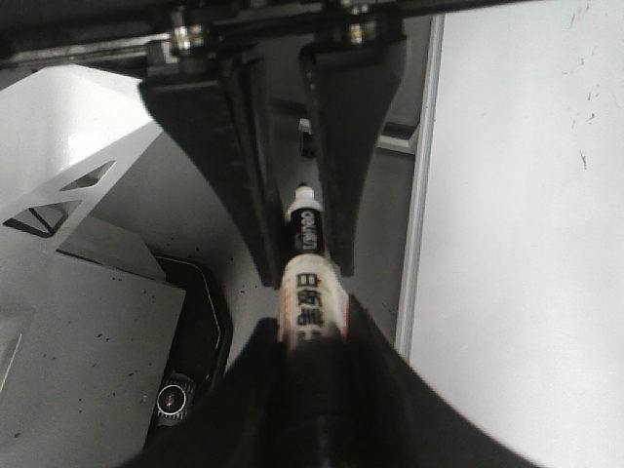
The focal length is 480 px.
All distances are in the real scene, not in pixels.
- Euclidean the spot at pixel (519, 392)–the spot at pixel (521, 15): 0.335 m
- the spot at pixel (574, 376) range from camera: 0.306 m
- viewer distance to the spot at pixel (382, 166): 1.200 m
- farther from lens, the spot at pixel (607, 126) or the spot at pixel (521, 15): the spot at pixel (521, 15)
- further back: the spot at pixel (519, 392) or the spot at pixel (179, 205): the spot at pixel (179, 205)
- distance camera to the spot at pixel (436, 50): 0.539 m
